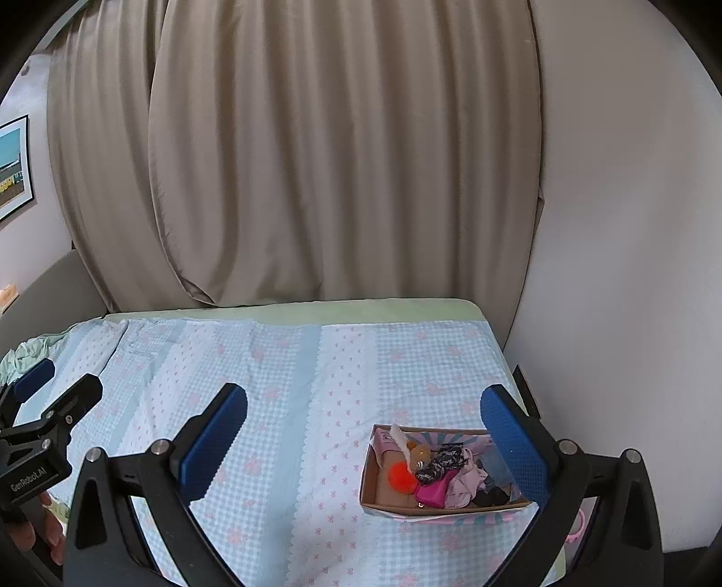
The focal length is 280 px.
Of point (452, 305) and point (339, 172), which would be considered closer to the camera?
point (339, 172)

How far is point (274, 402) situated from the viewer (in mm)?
592

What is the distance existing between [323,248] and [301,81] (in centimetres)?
52.8

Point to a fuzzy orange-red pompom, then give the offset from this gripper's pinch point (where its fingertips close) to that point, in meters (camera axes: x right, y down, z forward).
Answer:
(400, 475), offset (0.062, 0.252, 0.279)

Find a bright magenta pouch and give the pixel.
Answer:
(431, 493)

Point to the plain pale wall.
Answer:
(632, 271)

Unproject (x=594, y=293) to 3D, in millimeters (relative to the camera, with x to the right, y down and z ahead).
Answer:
(512, -27, 455)

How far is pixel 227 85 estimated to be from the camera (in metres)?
0.570

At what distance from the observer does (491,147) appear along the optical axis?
60.4cm

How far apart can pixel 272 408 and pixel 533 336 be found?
75.5 centimetres

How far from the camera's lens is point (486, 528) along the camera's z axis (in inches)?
13.04

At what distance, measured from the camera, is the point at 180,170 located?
676 millimetres

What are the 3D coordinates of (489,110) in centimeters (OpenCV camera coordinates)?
(33.2, -51.2, 54.3)

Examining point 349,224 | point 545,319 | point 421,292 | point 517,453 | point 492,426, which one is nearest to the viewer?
point 517,453

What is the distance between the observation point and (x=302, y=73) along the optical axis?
1.864 ft

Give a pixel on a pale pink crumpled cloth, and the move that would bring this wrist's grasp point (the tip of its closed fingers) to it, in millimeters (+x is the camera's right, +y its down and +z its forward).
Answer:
(465, 483), offset (170, 261, 246)

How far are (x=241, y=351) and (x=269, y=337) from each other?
9.0 cm

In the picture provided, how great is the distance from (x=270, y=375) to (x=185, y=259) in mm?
539

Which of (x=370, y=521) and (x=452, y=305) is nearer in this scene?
(x=370, y=521)

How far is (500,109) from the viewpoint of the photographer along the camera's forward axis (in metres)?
0.535

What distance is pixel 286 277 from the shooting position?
87.8cm
